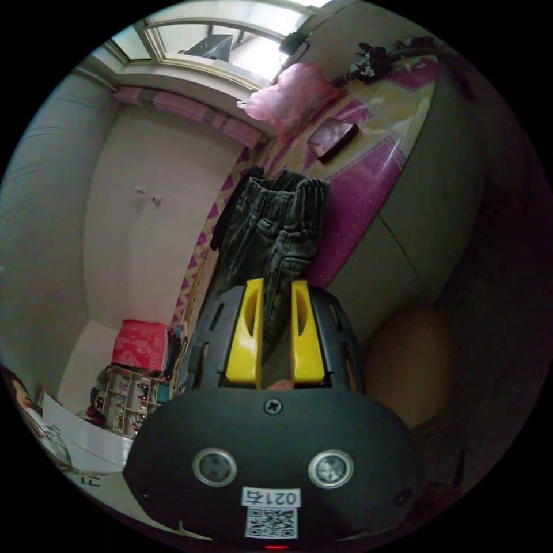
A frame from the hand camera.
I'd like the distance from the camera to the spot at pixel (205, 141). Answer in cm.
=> Around 147 cm
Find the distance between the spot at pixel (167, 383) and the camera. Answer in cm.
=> Around 210 cm
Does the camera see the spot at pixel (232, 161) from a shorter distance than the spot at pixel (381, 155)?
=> No
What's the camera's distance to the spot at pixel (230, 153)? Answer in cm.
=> Around 163 cm
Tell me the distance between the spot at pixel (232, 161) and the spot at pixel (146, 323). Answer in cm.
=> Around 307 cm
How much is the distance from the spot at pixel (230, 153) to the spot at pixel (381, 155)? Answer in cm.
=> Around 214 cm
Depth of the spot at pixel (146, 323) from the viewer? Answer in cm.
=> Around 244 cm
